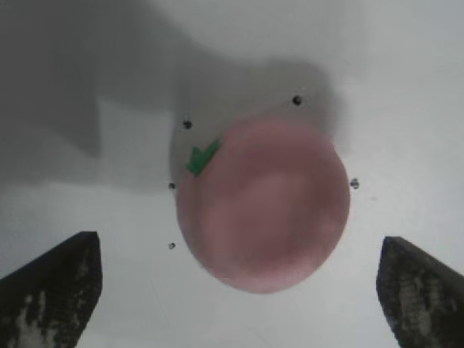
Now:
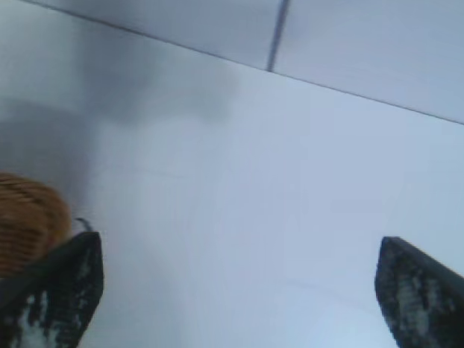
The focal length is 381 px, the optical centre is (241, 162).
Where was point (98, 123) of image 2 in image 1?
out of view
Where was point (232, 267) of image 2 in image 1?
out of view
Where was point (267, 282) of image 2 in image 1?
out of view
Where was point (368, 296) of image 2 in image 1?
out of view
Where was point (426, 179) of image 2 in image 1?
out of view
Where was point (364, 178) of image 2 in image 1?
out of view
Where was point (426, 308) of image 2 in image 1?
on the gripper
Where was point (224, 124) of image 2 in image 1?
out of view
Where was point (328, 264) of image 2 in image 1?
out of view
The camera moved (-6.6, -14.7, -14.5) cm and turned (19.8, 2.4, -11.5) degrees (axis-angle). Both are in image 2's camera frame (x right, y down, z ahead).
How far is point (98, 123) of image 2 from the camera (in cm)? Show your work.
Match in image 1: out of view, so can't triangulate
Estimated depth ≈ 34.0 cm
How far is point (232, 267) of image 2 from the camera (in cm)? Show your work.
Match in image 1: out of view, so can't triangulate
Estimated depth ≈ 32.5 cm
